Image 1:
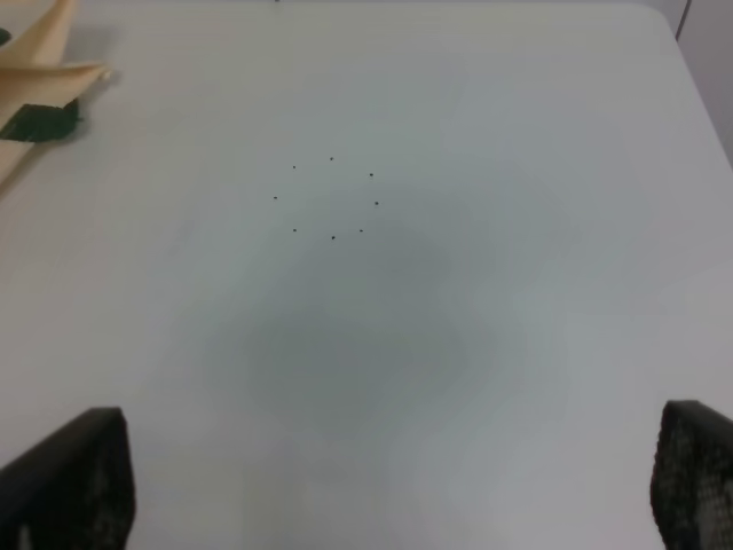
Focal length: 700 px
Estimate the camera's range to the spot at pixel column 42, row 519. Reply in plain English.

Its depth is about 0.097 metres.

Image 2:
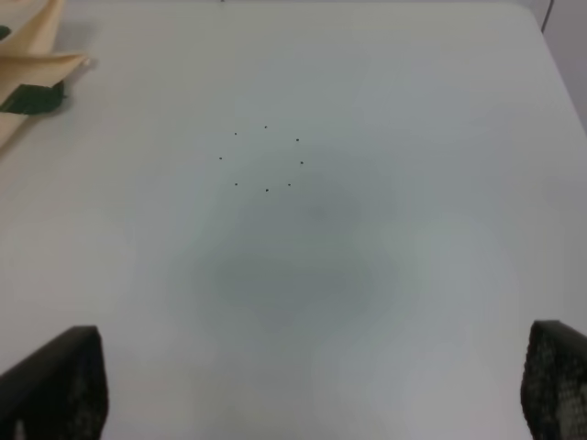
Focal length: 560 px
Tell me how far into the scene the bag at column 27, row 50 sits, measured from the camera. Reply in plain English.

It's about 0.578 metres away.

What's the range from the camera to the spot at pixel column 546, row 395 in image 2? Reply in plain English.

That's 0.121 metres.

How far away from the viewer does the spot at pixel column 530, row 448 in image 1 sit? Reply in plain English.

Close to 0.377 metres.

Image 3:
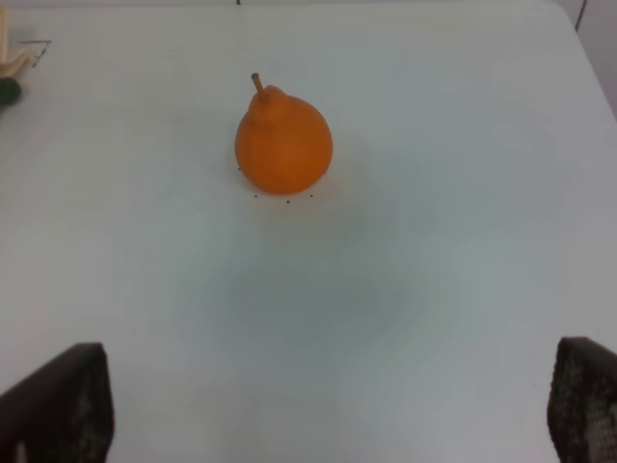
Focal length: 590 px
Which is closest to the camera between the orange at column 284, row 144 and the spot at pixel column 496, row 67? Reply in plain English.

The orange at column 284, row 144, by the look of it.

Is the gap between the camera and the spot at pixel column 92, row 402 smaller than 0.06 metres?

No

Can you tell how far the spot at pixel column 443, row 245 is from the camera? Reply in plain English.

It's 0.447 metres away.

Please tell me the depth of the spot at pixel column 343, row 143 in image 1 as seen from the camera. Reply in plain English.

0.540 metres.

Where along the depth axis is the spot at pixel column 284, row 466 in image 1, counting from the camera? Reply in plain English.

Roughly 0.366 metres.

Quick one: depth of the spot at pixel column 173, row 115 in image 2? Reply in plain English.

The depth is 0.536 metres.

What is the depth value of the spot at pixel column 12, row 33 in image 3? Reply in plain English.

Estimated at 0.639 metres.

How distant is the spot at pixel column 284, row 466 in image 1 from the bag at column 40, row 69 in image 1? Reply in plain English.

roughly 0.394 metres

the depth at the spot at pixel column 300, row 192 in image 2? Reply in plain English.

About 0.474 metres from the camera.

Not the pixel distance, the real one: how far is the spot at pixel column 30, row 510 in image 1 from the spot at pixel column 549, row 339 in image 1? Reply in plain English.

Estimated: 0.365 metres.

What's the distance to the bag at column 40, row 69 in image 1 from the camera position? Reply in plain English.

0.562 metres from the camera.

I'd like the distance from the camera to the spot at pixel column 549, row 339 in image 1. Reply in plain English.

That's 0.424 metres.

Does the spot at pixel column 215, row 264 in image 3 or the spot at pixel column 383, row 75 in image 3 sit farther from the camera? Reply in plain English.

The spot at pixel column 383, row 75 in image 3 lies farther out.

